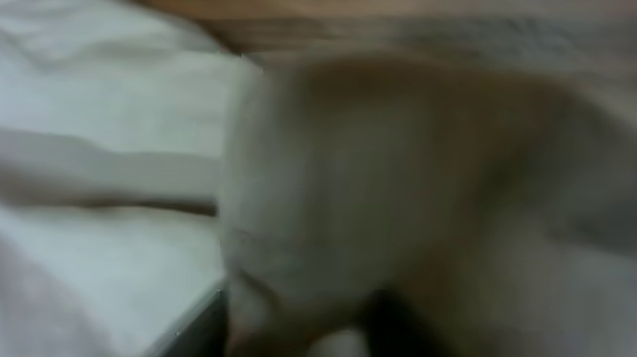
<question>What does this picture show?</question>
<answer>A dark, blurry close-up of what looks like crumpled pale and grey-brown fabric, with a strip of brown along the top.</answer>
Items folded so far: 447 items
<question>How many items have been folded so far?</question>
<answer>447 items have been folded so far.</answer>
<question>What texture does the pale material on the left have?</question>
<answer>Soft folds and creases</answer>
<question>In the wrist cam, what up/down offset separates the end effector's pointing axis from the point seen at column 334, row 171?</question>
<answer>1.4 centimetres up</answer>
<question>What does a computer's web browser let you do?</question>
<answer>View websites</answer>
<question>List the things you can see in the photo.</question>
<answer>Pale fabric, grey-brown fabric, a brown surface, dark shapes at the bottom</answer>
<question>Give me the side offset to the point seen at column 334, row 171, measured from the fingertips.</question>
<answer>0.9 centimetres right</answer>
